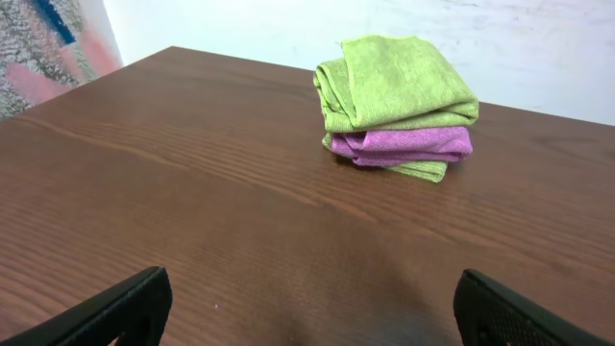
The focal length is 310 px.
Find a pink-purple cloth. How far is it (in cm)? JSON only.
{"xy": [379, 147], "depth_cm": 32.1}
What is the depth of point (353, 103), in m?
0.314
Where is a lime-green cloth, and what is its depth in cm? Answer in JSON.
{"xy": [428, 169], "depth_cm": 36.0}
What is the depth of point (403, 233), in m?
0.307
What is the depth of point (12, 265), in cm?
26.0
